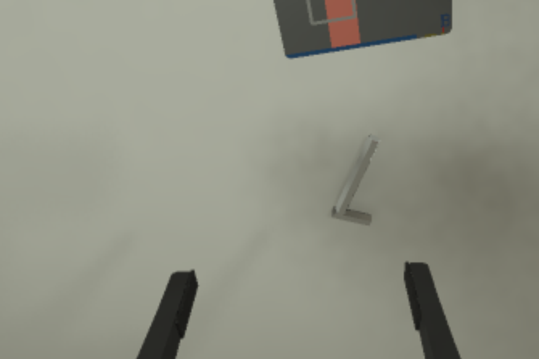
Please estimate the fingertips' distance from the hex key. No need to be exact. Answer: 122 millimeters
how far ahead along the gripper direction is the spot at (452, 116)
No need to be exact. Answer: 114 millimeters
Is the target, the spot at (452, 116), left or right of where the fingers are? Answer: Right
